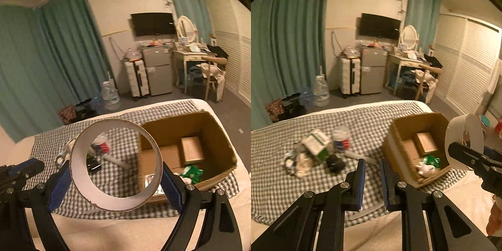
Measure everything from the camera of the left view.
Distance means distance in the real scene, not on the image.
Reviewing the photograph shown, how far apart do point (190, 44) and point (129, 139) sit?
6.736 ft

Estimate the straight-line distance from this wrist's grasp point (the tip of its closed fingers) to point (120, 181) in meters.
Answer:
0.315

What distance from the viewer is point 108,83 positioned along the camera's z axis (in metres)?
1.645

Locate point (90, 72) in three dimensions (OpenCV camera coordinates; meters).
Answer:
(-0.634, -0.976, 1.988)

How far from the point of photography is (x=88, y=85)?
2.141 metres

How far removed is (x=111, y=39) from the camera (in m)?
1.592

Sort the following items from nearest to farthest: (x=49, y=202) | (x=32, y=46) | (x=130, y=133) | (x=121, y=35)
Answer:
(x=49, y=202)
(x=130, y=133)
(x=32, y=46)
(x=121, y=35)

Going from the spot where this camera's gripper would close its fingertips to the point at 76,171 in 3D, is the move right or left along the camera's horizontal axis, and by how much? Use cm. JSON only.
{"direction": "left", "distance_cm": 3.6}

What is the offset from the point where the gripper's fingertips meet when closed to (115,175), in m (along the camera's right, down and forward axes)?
(-0.027, 0.148, 0.292)

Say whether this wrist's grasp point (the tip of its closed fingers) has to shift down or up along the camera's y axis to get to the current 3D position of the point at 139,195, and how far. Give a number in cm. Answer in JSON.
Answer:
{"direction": "down", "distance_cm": 2.7}

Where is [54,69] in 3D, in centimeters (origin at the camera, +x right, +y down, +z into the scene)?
(-121.6, -99.8, 165.8)

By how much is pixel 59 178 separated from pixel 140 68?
5.737 feet

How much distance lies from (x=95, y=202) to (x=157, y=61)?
1.830 m

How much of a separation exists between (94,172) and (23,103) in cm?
116.8

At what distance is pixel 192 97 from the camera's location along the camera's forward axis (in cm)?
164.2

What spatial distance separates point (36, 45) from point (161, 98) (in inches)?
86.22

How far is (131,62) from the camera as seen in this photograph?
1524mm

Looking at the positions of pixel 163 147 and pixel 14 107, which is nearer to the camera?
pixel 163 147

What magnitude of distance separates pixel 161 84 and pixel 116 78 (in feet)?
2.650

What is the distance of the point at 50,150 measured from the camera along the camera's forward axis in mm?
589

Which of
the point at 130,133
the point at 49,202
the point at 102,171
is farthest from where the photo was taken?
the point at 130,133

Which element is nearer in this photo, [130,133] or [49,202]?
[49,202]

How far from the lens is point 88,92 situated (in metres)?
2.234

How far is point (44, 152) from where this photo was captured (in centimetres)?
58.6

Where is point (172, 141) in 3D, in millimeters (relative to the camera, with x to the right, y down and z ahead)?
(185, 63, 442)

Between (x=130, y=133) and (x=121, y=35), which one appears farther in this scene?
(x=121, y=35)

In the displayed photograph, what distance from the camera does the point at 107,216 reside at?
301mm
